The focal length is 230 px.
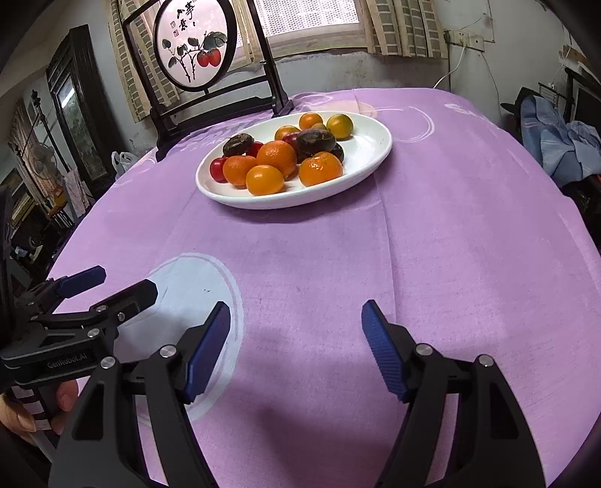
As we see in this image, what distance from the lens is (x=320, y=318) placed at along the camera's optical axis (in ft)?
0.476

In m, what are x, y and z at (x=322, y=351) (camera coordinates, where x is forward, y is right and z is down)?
(0.130, 0.015, 0.064)

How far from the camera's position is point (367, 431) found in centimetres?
9.0

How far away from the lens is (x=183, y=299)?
18.2 cm

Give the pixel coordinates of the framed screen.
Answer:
(195, 49)

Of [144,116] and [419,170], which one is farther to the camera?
[144,116]

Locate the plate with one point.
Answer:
(379,146)

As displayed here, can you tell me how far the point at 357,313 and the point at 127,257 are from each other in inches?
11.06

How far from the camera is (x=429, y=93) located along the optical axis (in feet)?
1.274

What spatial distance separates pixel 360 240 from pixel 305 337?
88 millimetres

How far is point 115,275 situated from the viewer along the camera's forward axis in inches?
8.90

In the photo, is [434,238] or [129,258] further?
[129,258]

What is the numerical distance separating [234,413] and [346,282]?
11.7 centimetres

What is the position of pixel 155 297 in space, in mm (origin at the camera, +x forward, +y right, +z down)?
(135, -98, 36)

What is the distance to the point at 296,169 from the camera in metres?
0.267

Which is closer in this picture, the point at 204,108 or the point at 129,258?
the point at 129,258

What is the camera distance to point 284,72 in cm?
84.9

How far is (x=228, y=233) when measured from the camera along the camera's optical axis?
0.225 metres

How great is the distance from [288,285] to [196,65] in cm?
53.9
